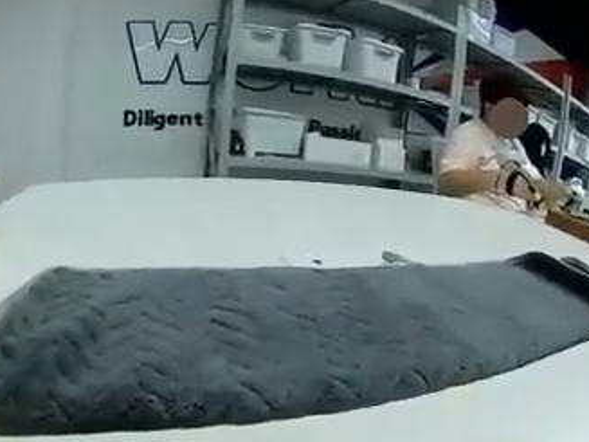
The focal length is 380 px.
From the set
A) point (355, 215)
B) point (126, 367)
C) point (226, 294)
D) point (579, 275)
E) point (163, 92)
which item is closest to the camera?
point (126, 367)

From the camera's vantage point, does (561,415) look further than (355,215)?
No

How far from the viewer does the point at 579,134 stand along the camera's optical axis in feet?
10.097

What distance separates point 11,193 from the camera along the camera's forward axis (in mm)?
1939

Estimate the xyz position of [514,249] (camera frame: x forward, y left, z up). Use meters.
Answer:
(0.612, -0.400, -0.034)

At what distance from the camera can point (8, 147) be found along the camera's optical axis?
1.863 m

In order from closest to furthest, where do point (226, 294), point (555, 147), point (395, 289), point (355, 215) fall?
point (226, 294), point (395, 289), point (355, 215), point (555, 147)

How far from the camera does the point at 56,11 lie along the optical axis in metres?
1.793

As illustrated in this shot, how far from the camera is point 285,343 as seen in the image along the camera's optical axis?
0.716 ft

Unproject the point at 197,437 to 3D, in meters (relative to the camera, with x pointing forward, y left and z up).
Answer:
(0.148, 0.044, -0.096)

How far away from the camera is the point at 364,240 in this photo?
1.658 feet

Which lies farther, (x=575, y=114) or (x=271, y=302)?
(x=575, y=114)

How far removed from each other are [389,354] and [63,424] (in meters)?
0.188

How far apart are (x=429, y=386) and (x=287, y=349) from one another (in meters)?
0.089

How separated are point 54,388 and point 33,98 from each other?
245.2 cm

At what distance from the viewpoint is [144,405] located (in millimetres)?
148

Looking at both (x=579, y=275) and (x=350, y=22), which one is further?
(x=350, y=22)

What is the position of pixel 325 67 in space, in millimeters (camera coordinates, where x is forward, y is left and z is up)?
(2054, -179, 884)

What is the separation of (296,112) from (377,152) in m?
0.642

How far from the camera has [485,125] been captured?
150.1 centimetres

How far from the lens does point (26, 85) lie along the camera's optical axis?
72.04 inches

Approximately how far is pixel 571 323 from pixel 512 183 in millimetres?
1213

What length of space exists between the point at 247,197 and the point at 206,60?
6.733 feet
